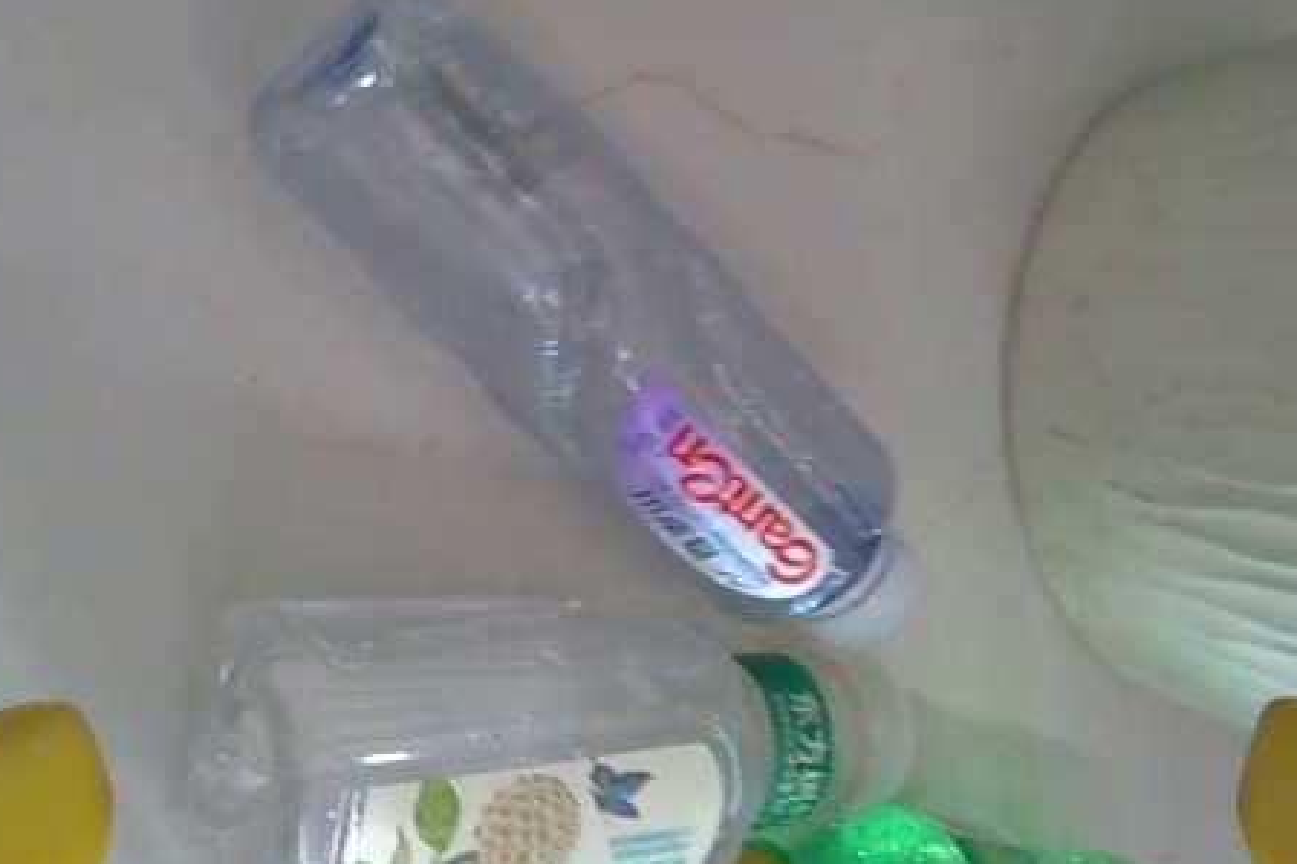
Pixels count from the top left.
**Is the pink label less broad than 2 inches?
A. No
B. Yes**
B. Yes

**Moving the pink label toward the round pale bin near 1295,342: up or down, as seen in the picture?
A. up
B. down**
A. up

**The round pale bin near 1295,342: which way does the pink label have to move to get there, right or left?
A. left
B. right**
B. right

